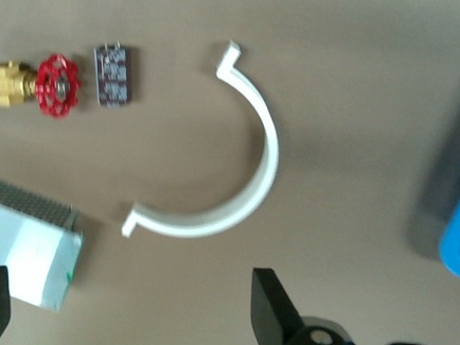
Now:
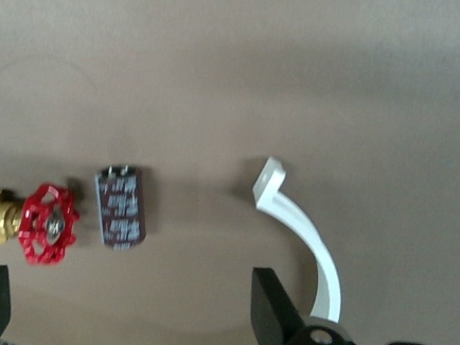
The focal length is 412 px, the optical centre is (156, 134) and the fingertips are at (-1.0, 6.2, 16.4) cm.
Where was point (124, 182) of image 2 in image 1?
[116, 53]
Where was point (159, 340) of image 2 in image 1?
[140, 188]
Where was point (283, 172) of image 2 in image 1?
[239, 51]
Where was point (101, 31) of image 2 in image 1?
out of view
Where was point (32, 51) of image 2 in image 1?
out of view
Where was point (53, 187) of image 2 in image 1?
[61, 57]
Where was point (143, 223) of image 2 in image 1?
[130, 88]
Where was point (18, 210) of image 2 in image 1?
[33, 75]
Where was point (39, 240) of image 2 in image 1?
[50, 95]
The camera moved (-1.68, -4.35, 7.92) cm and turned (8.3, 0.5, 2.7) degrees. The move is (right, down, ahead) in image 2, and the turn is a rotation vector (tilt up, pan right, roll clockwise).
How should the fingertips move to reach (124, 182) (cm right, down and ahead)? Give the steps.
In image 1: (116, 53)
Lens distortion: small
With the camera's turn undone = (116, 53) rotated by (-8.3, -0.5, -2.7) degrees = (111, 116)
Parallax in y = 116 − 182 = -66 px
Pixels from centre = 116 − 134 = -18 px
Depth = (focal length × move down − pixels from centre × move ahead) / parallax = (412 × (-4.35) − (-18) × 7.92) / (-66) = (-1792.2 − (-142.56)) / (-66) = -1649.64 / (-66) = 25.0 cm
Right of the camera = (x − centre x) × depth / focal length = (124 − 156) × 25.0 / 412 = -1.9 cm
Down from the camera = (y − centre y) × depth / focal length = (182 − 134) × 25.0 / 412 = 2.9 cm
From the fingertips = (right, down, depth) − fingertips = (-1.9, 2.9, 25.0) − (-1.0, 6.2, 16.4) = (-0.9, -3.3, 8.6) cm
Is that point where the fingertips would close? no
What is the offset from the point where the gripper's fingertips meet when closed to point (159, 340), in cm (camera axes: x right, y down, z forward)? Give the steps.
In image 1: (140, 188)
Lens distortion: small
With the camera's turn undone = (140, 188) rotated by (-8.3, -0.5, -2.7) degrees = (140, 251)
Parallax in y = 251 − 340 = -89 px
Pixels from centre = 251 − 134 = 117 px
Depth = (focal length × move down − pixels from centre × move ahead) / parallax = (412 × (-4.35) − 117 × 7.92) / (-89) = (-1792.2 − 926.64) / (-89) = -2718.84 / (-89) = 30.5 cm
Right of the camera = (x − centre x) × depth / focal length = (159 − 156) × 30.5 / 412 = 0.2 cm
Down from the camera = (y − centre y) × depth / focal length = (340 − 134) × 30.5 / 412 = 15.2 cm
From the fingertips = (right, down, depth) − fingertips = (0.2, 15.2, 30.5) − (-1.0, 6.2, 16.4) = (1.2, 9.0, 14.1) cm
Is that point where the fingertips would close? no
